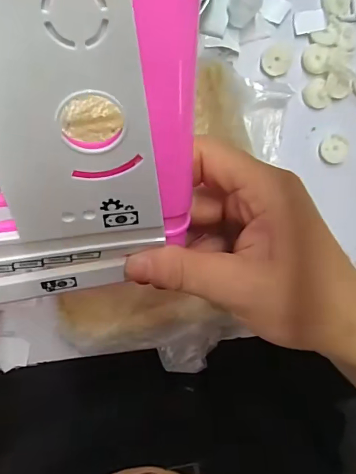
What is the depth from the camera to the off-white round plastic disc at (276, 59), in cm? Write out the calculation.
Edge pixels: (276, 44), (276, 78)
Physical span across the view ≈ 2.7 cm
Span in the image = 78 − 44 = 34 px
Focal length ≈ 400 px
Distance from the camera = focal length × physical span ÷ span in the image = 400 × 2.7 ÷ 34 = 31.8 cm
